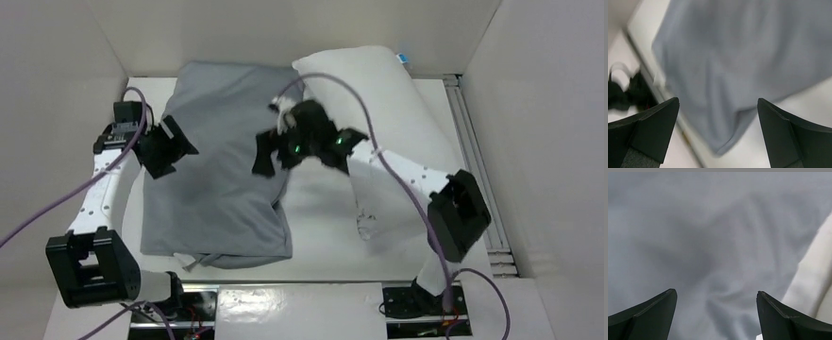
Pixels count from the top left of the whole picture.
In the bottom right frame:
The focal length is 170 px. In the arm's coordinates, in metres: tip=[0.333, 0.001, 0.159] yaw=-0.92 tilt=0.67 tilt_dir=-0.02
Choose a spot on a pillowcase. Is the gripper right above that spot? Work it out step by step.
Pillowcase: pixel (692, 248)
Going straight down, the gripper lands at: (681, 257)
Error right in the image ≈ 0.019 m
Error up in the image ≈ 0.013 m
Image right, in the arm's axes = (cos(yaw), sin(yaw)) = (cos(-0.92), sin(-0.92)) = (0.606, -0.796)
Image up, in the arm's axes = (-sin(yaw), cos(yaw)) = (0.796, 0.606)
Move = error right × image right + error up × image up = 0.019 × (0.606, -0.796) + 0.013 × (0.796, 0.606) = (0.022, -0.007) m
New position = tip + move = (0.333, 0.001) + (0.022, -0.007) = (0.355, -0.006) m
Distance to move = √(0.022² + (-0.007)²) = 0.023 m
Lined up (within 0.02 m)? 0.023 ≥ 0.02, so no
